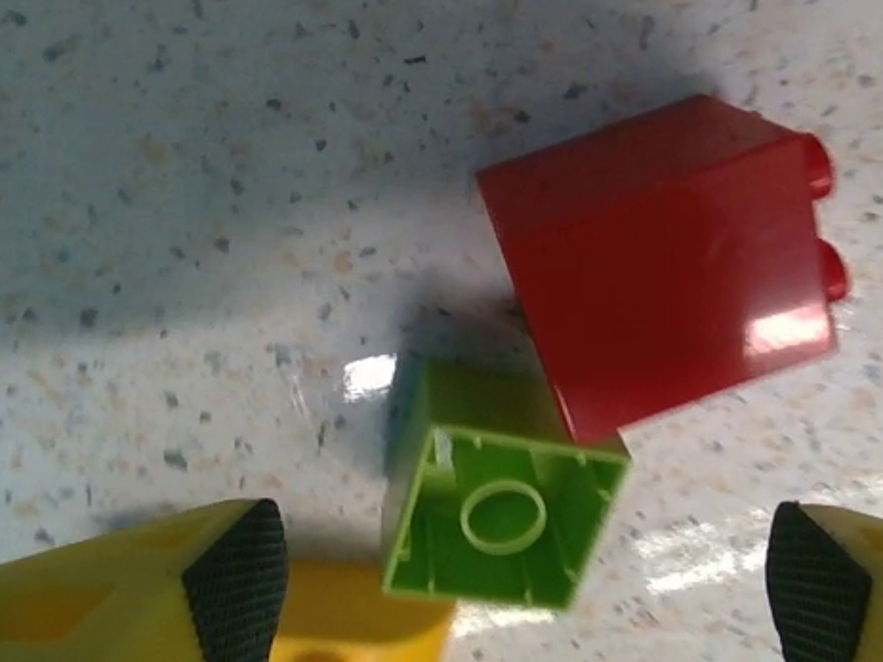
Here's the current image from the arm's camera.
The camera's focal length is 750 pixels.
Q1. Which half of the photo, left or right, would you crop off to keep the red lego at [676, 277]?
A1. Left.

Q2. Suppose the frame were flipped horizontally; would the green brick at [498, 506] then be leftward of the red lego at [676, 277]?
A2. No.

